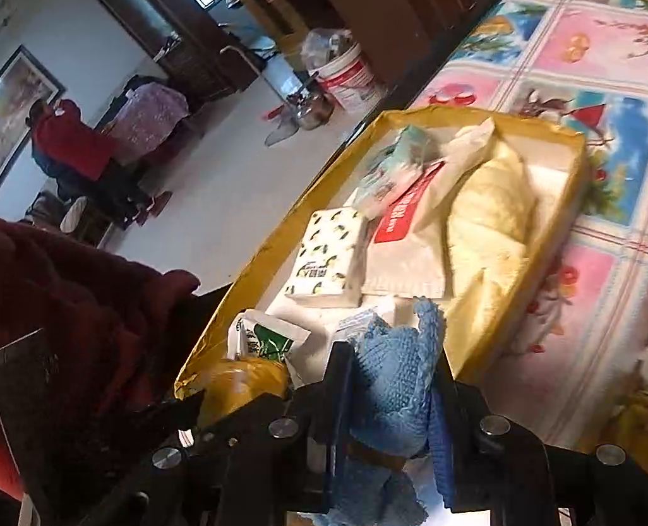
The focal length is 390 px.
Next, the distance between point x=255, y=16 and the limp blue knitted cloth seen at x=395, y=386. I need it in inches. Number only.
97.4

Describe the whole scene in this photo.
A black gripper holds a blue knitted item over a yellow-edged box of small packets, which sits on a table with a colourful patterned cover. In the background, a person in a red top and dark trousers is in a room with a pale floor, and a framed picture hangs on the wall. A metal kettle and a white and red bucket are also on the floor.

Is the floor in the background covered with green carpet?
No, the floor is pale and looks smooth and hard.

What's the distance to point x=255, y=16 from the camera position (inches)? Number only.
78.7

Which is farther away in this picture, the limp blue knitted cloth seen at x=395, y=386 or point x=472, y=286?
point x=472, y=286

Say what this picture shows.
It shows a gripper holding a blue textured fabric item above an open box of packets on a patterned tablecloth, with a person farther back in the room.

